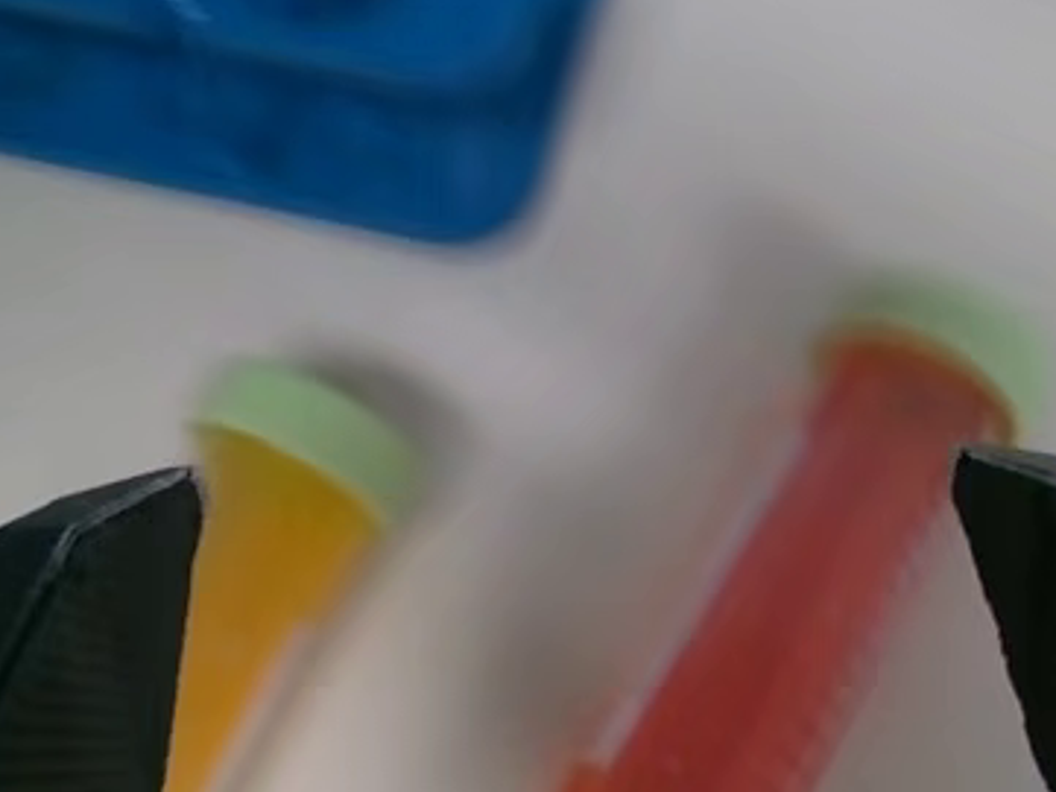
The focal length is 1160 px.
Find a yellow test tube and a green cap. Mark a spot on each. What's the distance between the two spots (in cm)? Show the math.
Yellow test tube: pixel (311, 474), depth ≈ 16.6 cm
Green cap: pixel (264, 401), depth ≈ 17.1 cm
Difference in the image plane ≈ 1.3 cm
Depth difference = 17.1 − 16.6 = 0.5 cm
Total distance = √(difference in the image plane² + depth difference²) = √(1.3² + 0.5²) = 1.4 cm
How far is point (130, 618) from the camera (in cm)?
8.4
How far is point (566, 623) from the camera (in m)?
0.18
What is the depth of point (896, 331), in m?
0.17
